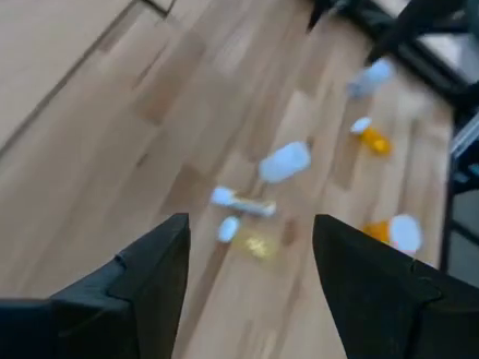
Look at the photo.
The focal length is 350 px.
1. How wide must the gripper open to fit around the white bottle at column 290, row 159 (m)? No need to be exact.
0.03 meters
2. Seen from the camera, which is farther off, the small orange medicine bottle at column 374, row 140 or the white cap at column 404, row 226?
The small orange medicine bottle
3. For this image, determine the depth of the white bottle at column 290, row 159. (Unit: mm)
390 millimeters
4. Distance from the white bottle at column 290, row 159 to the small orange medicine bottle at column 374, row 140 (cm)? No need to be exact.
20 centimeters
